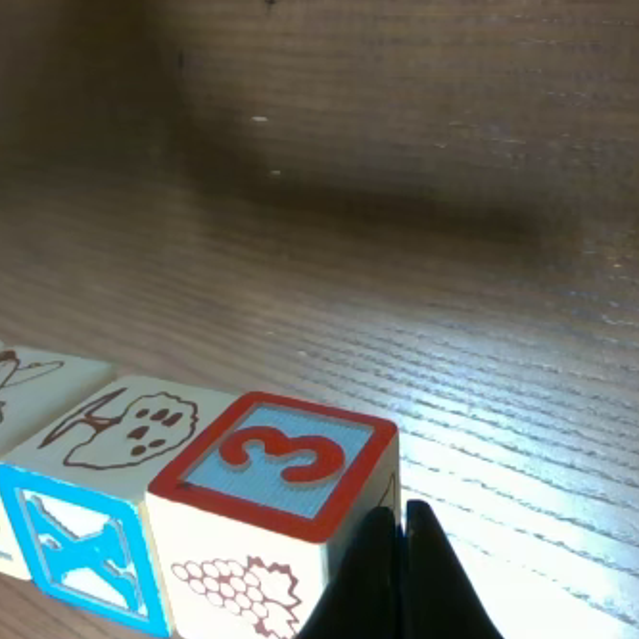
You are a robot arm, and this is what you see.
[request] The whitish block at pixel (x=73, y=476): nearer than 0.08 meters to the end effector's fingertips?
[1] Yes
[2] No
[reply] [1]
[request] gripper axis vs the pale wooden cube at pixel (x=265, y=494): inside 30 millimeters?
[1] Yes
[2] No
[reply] [1]
